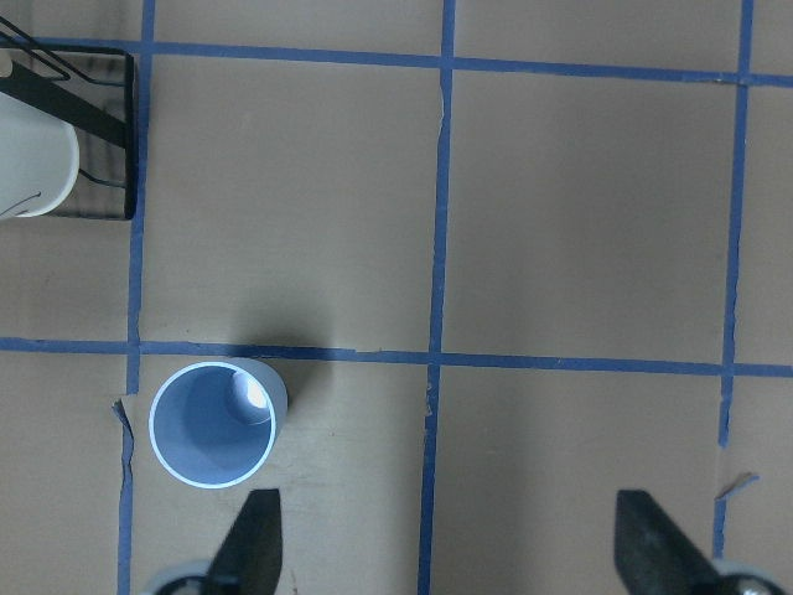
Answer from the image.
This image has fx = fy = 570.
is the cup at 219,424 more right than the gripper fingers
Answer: No
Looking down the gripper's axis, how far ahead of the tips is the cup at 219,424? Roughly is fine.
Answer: 0.28 metres
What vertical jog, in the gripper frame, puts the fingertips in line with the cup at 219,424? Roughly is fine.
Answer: Down: 0.07 metres
